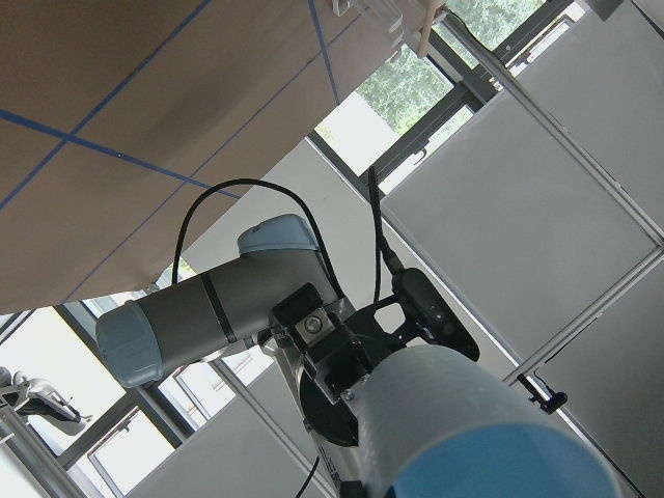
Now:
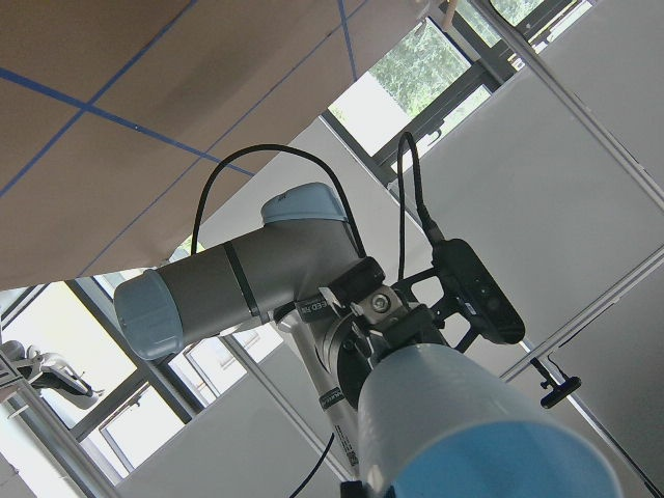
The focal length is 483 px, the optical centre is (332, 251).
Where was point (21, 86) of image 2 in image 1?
[3, 120]
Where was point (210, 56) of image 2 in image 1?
[191, 86]
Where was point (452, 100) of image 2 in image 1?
[437, 119]
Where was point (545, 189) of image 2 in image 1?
[529, 205]
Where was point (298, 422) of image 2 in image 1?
[287, 444]
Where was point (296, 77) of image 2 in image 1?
[278, 103]
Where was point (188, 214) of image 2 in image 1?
[174, 237]
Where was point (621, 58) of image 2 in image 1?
[599, 78]
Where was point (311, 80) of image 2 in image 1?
[294, 105]
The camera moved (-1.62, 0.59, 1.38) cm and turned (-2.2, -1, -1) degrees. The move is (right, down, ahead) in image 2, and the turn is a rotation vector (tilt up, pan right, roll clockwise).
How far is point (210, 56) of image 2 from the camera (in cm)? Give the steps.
In image 1: (191, 86)
Lens distortion: small
With the camera's turn undone = (191, 86) rotated by (2.2, 1, 1) degrees = (201, 63)
Parallax in x = 201 - 210 = -9 px, too small to triangulate
Estimated depth ~ 72.7 cm
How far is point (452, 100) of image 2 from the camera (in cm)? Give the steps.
In image 1: (437, 119)
Lens distortion: small
With the camera's turn undone = (437, 119) rotated by (2.2, 1, 1) degrees = (450, 100)
Parallax in x = 450 - 452 = -2 px, too small to triangulate
Estimated depth ~ 271.4 cm
